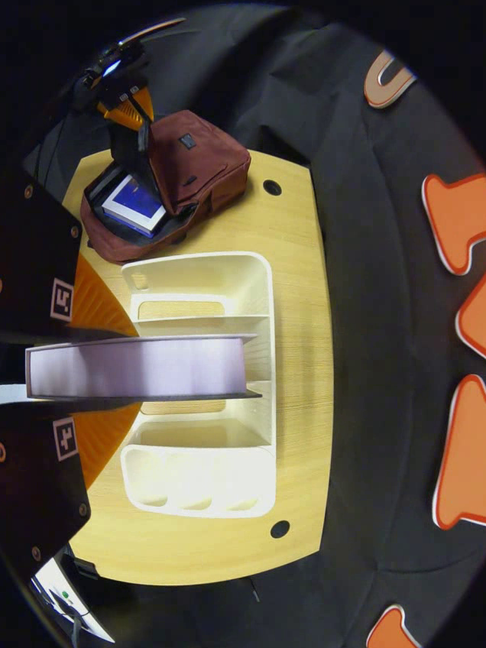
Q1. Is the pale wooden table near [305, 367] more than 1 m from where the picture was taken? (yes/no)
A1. No.

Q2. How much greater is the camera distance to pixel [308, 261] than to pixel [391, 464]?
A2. Approximately 0.347 m.

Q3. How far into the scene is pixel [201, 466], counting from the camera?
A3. Approximately 0.263 m.

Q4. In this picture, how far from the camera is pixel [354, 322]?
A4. Approximately 0.395 m.

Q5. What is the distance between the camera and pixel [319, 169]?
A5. Approximately 0.508 m.

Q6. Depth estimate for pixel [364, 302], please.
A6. Approximately 0.359 m.

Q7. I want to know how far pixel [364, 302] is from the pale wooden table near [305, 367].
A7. Approximately 0.218 m.

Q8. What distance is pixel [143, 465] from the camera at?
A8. Approximately 0.250 m.

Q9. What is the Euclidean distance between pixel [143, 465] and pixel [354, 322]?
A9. Approximately 0.438 m.

